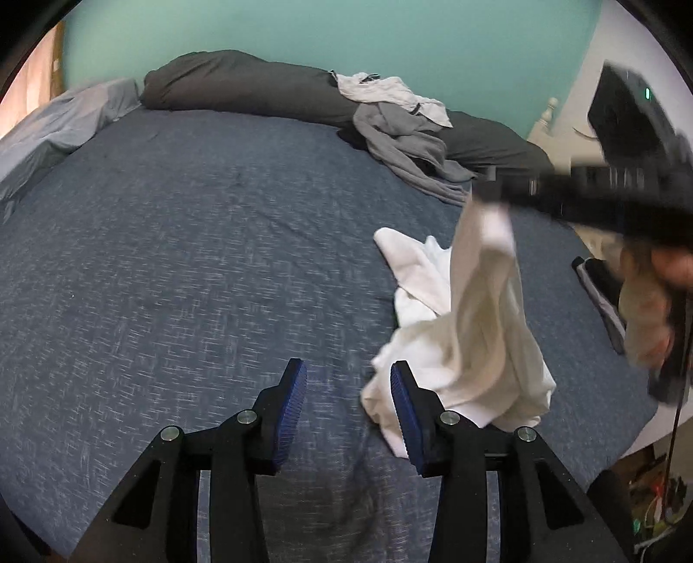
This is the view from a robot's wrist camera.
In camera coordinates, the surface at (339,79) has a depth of 27 in.
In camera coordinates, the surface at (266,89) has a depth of 25 in.
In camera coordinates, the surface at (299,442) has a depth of 8 in.
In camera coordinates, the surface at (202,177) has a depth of 16 in.
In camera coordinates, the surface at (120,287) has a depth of 9 in.
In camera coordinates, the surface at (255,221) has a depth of 14 in.
